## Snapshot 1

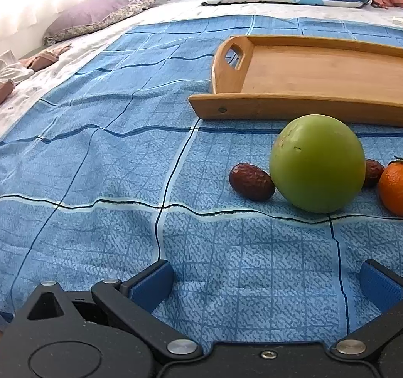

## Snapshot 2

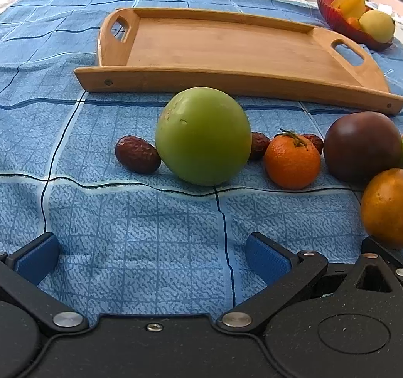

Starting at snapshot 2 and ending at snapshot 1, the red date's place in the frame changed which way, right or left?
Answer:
right
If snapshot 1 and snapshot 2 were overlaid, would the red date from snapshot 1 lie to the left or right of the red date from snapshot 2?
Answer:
right
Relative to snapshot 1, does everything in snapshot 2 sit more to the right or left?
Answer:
left
